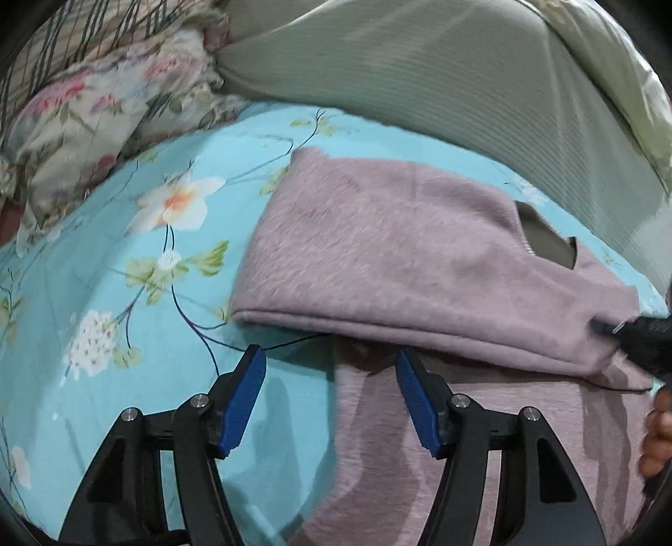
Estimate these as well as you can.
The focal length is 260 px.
Check whether the camera can see a turquoise floral sheet. Yes.
How much deeper does point (x=332, y=77) sit in the image than point (x=280, y=293)? 20.7 centimeters.
